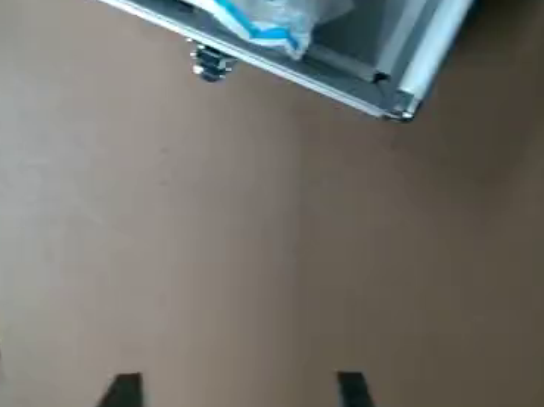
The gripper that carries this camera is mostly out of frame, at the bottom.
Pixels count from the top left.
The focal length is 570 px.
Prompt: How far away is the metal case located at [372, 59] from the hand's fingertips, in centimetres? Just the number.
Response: 33.4

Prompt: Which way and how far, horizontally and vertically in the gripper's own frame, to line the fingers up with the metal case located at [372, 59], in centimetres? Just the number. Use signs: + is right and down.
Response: 8.2, -12.4

